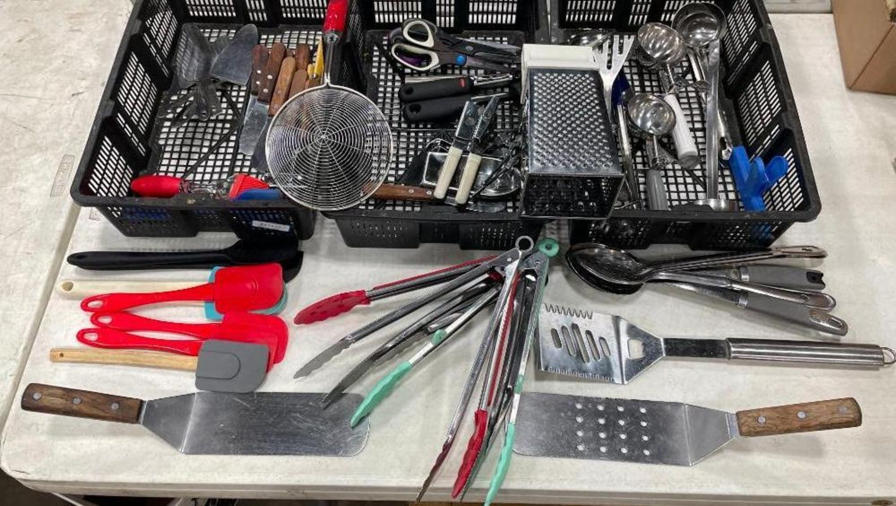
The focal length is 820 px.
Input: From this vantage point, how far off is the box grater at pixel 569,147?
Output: ~90.9 cm
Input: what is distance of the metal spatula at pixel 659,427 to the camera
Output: ~93.2 cm
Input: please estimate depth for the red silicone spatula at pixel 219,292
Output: ~99.0 cm
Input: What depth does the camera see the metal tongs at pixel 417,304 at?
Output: ~96.2 cm
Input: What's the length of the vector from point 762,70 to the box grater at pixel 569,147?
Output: ~33.9 cm
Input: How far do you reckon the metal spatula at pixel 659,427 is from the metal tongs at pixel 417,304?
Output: ~30.8 cm
